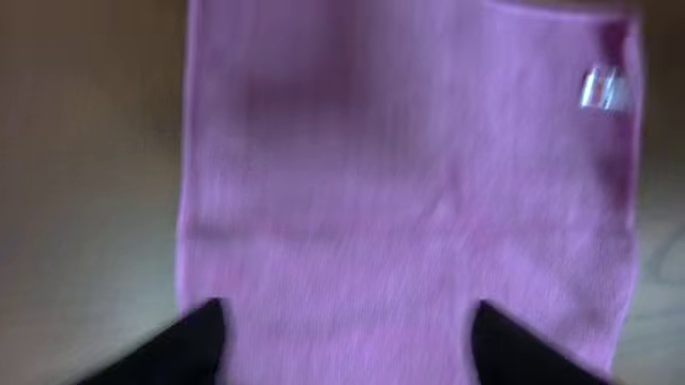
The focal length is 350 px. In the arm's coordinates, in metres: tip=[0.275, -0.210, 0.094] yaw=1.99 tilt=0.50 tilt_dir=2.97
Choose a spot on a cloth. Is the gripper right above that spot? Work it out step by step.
Cloth: at (407, 193)
Going straight down, the gripper lands at: (289, 244)
Offset right in the picture: about 0.071 m
Offset up in the picture: about 0.029 m
Picture right, in the arm's axes = (cos(yaw), sin(yaw)) = (cos(1.99), sin(1.99)) = (-0.407, 0.913)
Picture up, in the arm's axes = (-sin(yaw), cos(yaw)) = (-0.913, -0.407)
Move = offset right * picture right + offset up * picture up = 0.071 * (-0.407, 0.913) + 0.029 * (-0.913, -0.407) = (-0.055, 0.053) m
Goal = tip + move = (0.275, -0.210) + (-0.055, 0.053) = (0.220, -0.157) m
Length of the move = sqrt((-0.055)^2 + 0.053^2) = 0.076 m
Lined up (within 0.02 m)? 0.076 >= 0.02, so no
